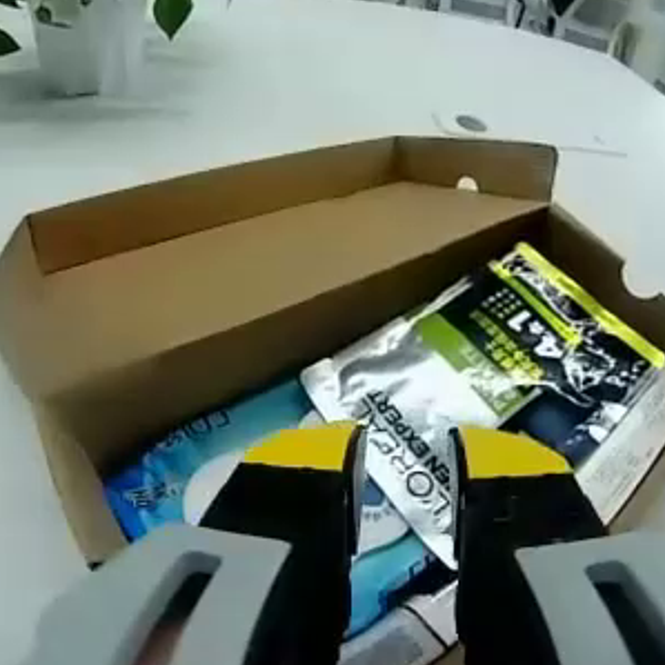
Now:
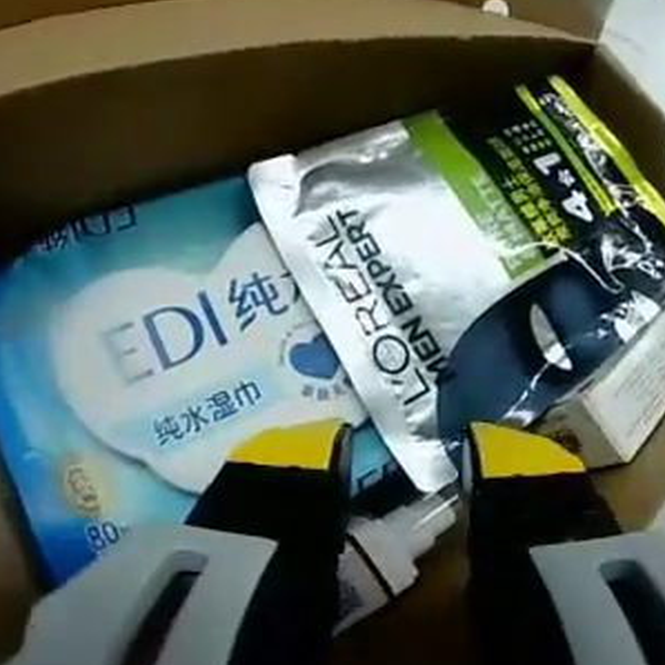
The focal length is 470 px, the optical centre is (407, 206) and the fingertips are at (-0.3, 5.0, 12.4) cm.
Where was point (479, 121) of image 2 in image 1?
[462, 300]
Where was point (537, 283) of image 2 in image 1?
[520, 414]
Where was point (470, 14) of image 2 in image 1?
[445, 199]
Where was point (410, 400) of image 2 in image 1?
[437, 511]
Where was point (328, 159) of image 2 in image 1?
[355, 356]
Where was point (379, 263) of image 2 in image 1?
[402, 424]
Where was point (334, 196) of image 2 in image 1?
[364, 383]
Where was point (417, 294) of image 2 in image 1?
[431, 440]
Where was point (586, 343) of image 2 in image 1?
[565, 450]
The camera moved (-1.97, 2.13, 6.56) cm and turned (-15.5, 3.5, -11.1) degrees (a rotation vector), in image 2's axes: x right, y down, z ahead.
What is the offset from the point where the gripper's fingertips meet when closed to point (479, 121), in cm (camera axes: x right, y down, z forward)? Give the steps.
Same point in image 1: (462, 300)
Lens distortion: too large to triangulate
Depth by eye ≈ 19.2 cm
Right of the camera = (x - centre x) × depth / focal length = (479 - 407) × 19.2 / 470 = 2.9 cm
Down from the camera = (y - centre y) × depth / focal length = (121 - 206) × 19.2 / 470 = -3.5 cm
From the fingertips = (right, down, depth) - fingertips = (2.9, -3.5, 19.2) - (-0.3, 5.0, 12.4) = (3.2, -8.5, 6.8) cm
Between the fingers? no
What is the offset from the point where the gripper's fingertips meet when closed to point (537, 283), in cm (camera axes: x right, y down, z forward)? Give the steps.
Same point in image 1: (520, 414)
Lens distortion: significant, but it mostly cancels in the depth
Without the rotation = (520, 414) rotated by (15.5, -3.5, 11.1) degrees = (456, 288)
Disparity in x = 456 - 537 = -81 px
Pixels from centre = 456 - 407 = 49 px
Depth = (focal length × move right - pixels from centre × move ahead) / disparity = (470 × (-1.97) - 49 × 6.56) / (-81) = (-925.9 - 321.44) / (-81) = -1247.34 / (-81) = 15.4 cm
Right of the camera ≈ 4.4 cm
Down from the camera ≈ 2.6 cm
From the fingertips = (right, down, depth) - fingertips = (4.4, 2.6, 15.4) - (-0.3, 5.0, 12.4) = (4.7, -2.4, 3.0) cm
Between the fingers? no
